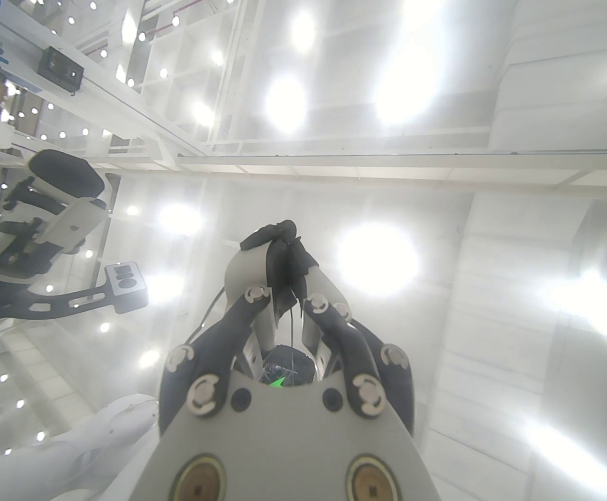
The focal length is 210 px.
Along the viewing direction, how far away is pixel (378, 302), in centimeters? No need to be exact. Close to 325 cm.
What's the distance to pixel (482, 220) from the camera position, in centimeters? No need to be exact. Estimated at 286 cm.
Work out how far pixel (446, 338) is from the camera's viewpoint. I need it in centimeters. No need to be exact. Depth: 285 cm.
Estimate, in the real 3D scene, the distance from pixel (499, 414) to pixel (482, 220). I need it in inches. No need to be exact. approx 94 in
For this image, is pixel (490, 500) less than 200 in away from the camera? Yes.
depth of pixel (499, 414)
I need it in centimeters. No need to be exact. Estimated at 253 cm.
